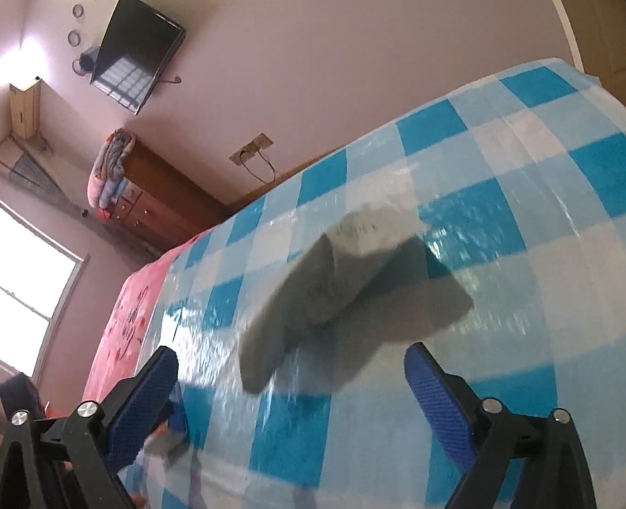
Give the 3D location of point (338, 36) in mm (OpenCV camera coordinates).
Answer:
(123, -902, 920)

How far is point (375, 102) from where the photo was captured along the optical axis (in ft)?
3.845

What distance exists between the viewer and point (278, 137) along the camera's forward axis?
4.941 feet

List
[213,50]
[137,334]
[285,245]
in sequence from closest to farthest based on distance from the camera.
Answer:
[285,245] < [137,334] < [213,50]

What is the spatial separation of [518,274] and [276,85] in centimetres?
139.7

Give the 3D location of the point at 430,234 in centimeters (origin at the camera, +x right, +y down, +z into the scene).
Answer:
(7.0, -1.2, 16.0)

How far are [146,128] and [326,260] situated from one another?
201.6 cm

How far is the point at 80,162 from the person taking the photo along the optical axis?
2.003 meters

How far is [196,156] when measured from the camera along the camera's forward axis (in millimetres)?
1757

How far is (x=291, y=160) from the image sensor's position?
1636 mm

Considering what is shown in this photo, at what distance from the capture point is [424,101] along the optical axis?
1.093 m

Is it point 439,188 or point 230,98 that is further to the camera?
point 230,98

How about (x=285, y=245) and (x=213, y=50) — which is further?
(x=213, y=50)

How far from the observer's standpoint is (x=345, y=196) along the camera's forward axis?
0.234m

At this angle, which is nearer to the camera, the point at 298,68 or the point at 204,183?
the point at 298,68

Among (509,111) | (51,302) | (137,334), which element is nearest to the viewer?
(509,111)

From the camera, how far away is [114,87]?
3.781 ft

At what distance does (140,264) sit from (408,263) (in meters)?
3.044

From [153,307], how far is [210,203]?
146.7cm

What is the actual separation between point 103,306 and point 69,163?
1559mm

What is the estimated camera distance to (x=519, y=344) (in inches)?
3.78

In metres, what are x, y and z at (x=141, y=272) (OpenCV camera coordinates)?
(-0.836, 0.081, 1.213)

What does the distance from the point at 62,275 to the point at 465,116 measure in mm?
3205
